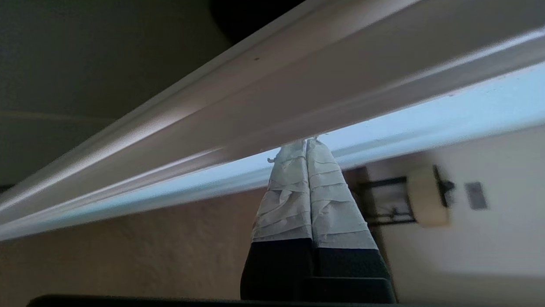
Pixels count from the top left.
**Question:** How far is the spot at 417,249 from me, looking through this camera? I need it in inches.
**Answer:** 80.9 inches or so.

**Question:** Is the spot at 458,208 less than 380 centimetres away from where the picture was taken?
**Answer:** yes

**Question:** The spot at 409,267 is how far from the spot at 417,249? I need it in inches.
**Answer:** Close to 5.7 inches.

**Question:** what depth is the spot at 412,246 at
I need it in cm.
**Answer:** Close to 206.1 centimetres.

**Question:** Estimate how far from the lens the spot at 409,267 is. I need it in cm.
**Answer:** It's 205.6 centimetres away.

